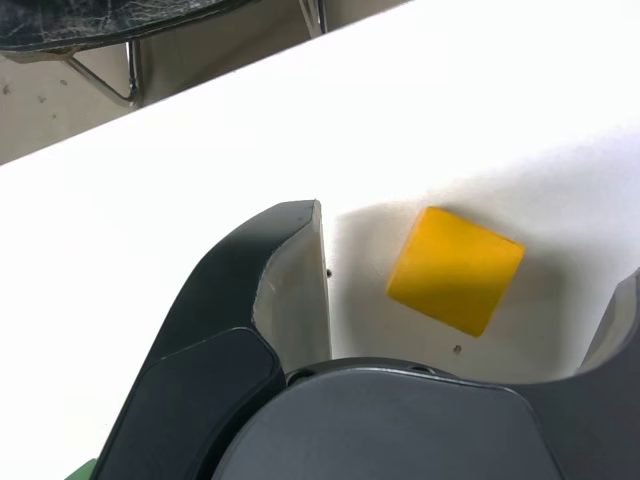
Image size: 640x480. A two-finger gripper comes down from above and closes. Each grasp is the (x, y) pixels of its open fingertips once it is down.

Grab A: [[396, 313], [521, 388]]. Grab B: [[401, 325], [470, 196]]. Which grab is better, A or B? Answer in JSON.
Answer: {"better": "B", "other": "finger_hits_object"}

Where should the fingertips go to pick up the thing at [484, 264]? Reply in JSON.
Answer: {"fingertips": [[381, 237], [514, 299]]}

